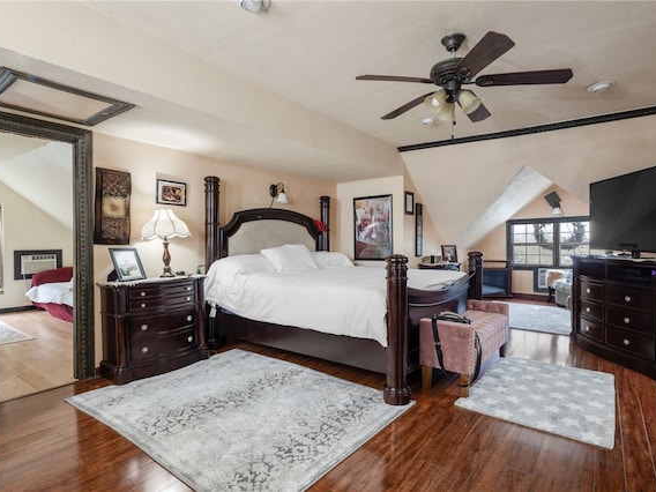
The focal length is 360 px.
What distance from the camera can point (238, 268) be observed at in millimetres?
3857

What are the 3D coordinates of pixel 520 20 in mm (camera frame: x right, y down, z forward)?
(1222, -1432, 2241)

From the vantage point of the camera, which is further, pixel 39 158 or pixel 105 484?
pixel 39 158

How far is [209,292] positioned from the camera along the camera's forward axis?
402cm

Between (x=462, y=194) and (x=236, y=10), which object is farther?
(x=462, y=194)

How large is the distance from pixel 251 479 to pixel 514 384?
88.5 inches

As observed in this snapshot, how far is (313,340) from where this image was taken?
319 centimetres

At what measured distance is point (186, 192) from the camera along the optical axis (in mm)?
4115

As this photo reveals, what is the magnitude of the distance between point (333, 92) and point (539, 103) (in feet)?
6.96

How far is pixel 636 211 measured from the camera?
11.4 ft

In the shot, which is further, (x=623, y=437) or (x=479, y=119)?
(x=479, y=119)

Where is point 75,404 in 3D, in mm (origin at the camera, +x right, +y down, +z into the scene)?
(-1861, 1174, 2699)

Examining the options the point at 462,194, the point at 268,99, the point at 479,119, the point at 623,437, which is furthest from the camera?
the point at 462,194

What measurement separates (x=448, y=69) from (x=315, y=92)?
1.47m

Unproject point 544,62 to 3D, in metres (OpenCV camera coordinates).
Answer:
(1.69, -1.43, 2.75)

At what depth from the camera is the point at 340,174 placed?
5360 mm

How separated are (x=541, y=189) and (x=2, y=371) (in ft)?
25.3

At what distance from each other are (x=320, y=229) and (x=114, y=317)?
3.13m

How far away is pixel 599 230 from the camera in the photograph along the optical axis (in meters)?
3.95

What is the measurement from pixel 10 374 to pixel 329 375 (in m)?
2.86

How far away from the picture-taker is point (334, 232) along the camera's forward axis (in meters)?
6.13

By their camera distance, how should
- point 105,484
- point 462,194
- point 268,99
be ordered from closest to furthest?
point 105,484 < point 268,99 < point 462,194

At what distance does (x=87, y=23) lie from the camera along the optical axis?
2.19 m
